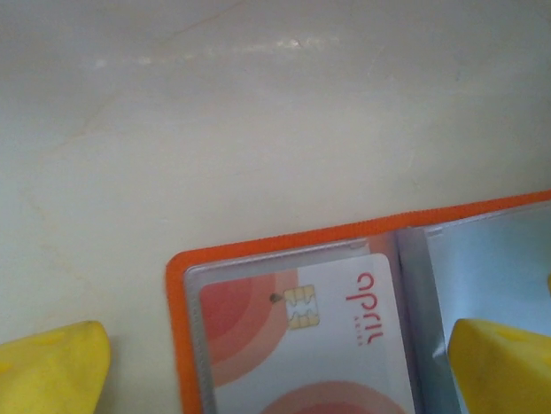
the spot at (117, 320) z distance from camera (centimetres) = 10.3
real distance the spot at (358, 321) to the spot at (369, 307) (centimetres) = 0.6
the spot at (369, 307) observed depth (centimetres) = 10.8
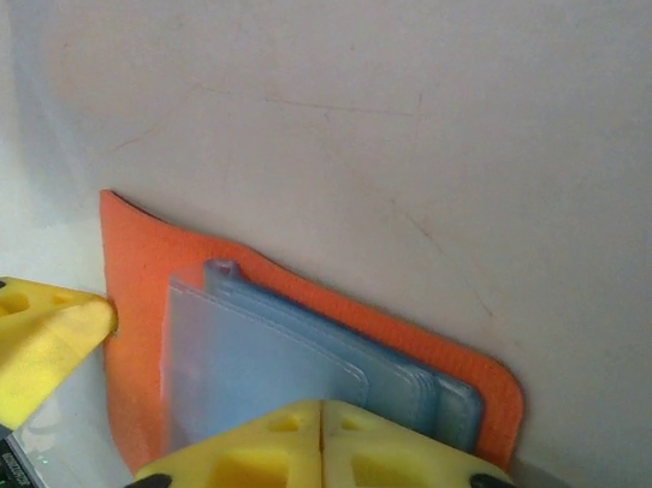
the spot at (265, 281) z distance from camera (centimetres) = 11.2
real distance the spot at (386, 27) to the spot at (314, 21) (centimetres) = 1.7
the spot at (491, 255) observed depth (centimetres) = 7.5
